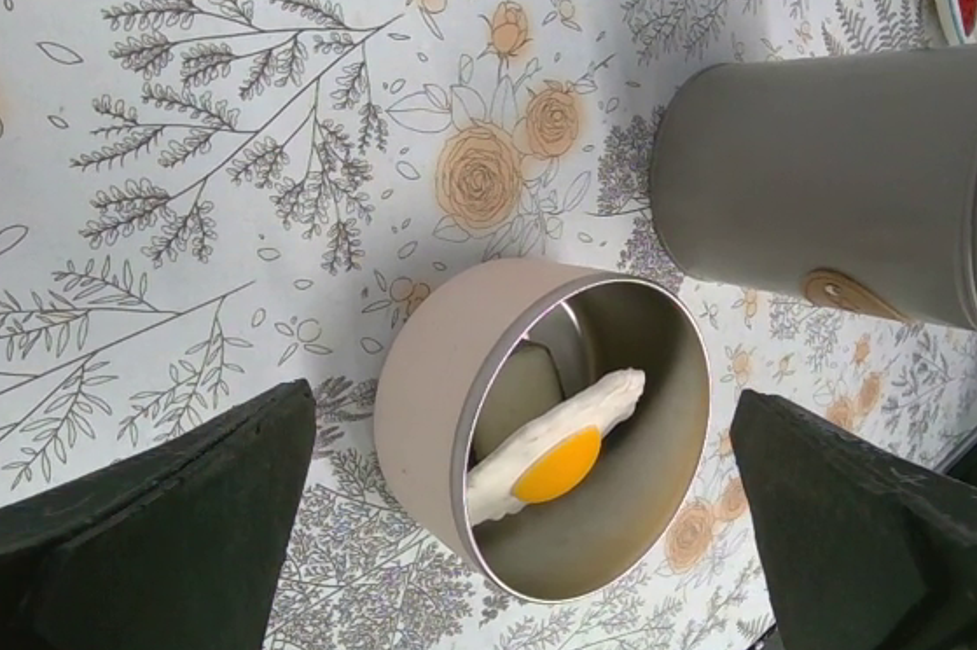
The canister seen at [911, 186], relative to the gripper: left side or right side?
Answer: Right, that's it.
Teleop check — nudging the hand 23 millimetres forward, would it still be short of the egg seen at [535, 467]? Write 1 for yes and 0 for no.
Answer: 1
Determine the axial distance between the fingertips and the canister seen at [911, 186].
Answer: Approx. 111 millimetres.
